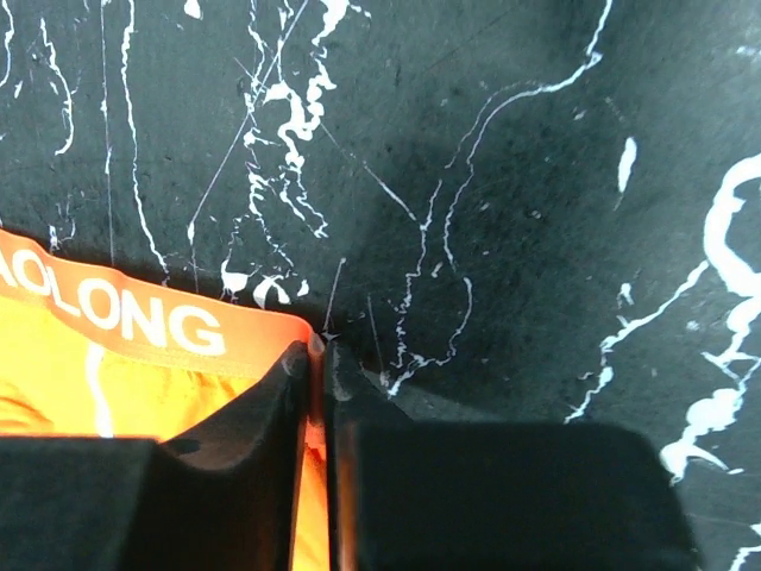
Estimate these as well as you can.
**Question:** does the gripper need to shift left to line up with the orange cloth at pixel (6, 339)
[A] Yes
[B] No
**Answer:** A

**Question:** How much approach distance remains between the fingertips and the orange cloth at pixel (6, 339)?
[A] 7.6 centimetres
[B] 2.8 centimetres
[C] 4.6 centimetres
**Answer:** C

